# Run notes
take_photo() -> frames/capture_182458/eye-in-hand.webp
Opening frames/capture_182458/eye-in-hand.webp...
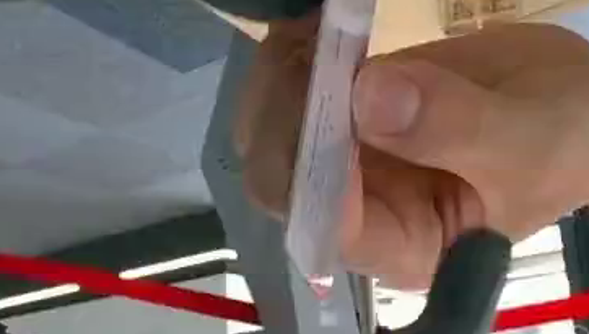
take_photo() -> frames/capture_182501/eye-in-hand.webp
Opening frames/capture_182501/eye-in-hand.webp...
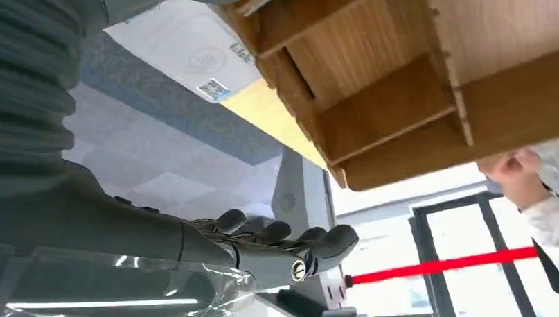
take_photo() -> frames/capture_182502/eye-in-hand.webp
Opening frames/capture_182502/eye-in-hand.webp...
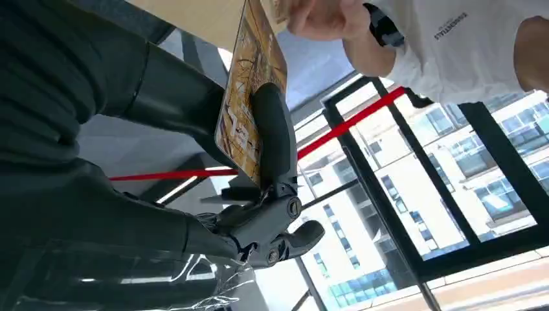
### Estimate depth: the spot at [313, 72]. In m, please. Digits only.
3.17

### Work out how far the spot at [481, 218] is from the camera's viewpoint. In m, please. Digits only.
3.11

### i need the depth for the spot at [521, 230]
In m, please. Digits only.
2.83

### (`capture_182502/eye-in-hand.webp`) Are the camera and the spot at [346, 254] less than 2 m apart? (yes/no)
No

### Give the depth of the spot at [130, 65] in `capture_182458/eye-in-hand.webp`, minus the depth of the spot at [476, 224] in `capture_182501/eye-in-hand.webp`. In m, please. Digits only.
-1.16

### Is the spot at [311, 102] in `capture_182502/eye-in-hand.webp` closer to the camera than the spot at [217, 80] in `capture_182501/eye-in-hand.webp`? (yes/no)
No

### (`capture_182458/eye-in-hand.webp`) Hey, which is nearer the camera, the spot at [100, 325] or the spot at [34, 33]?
spot at [34, 33]

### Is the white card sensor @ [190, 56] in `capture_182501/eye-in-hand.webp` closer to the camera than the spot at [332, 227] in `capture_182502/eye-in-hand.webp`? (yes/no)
Yes

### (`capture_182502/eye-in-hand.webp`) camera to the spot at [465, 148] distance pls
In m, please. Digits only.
3.25

